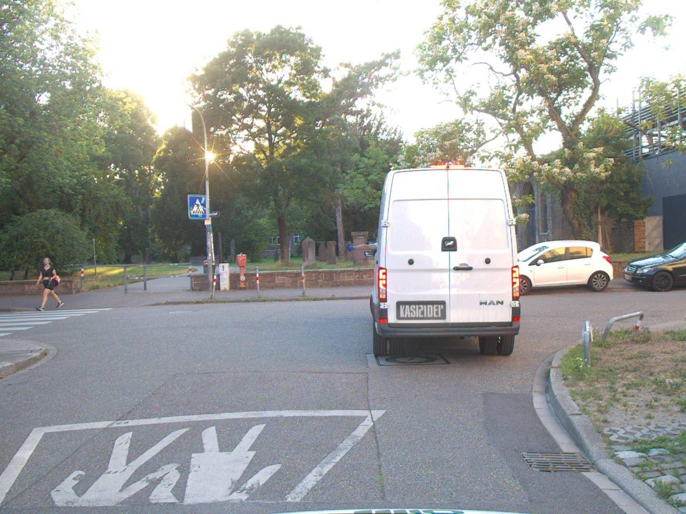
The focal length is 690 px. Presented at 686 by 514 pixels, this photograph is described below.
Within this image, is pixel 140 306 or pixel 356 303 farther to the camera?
pixel 140 306

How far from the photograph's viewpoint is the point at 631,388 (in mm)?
6976

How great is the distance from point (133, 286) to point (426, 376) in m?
23.0

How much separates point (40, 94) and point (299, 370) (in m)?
23.7

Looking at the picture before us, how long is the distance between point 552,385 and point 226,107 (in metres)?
35.6

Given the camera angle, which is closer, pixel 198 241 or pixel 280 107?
pixel 280 107

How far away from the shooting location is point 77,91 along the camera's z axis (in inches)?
1304

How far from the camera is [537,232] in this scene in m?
42.3

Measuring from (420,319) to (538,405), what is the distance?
94.5 inches

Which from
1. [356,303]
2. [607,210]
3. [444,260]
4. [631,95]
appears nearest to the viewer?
[444,260]

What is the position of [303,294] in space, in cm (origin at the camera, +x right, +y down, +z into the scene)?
(-129, 116, 2276)

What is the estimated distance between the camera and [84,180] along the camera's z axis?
36.7m

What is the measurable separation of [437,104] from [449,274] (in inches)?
646

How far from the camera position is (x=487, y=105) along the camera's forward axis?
23546 mm

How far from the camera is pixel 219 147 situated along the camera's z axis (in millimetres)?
42066

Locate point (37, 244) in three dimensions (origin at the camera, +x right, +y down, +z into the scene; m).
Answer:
(-11.71, -0.46, 27.05)

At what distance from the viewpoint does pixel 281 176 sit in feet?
131

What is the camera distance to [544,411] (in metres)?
6.78

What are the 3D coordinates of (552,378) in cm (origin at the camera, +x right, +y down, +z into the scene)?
(254, 141, 833)

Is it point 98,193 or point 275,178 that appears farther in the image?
point 275,178

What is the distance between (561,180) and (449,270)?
14549mm

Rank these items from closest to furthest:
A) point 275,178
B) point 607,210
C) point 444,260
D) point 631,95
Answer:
point 444,260, point 631,95, point 607,210, point 275,178

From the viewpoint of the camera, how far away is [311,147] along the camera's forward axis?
137 ft
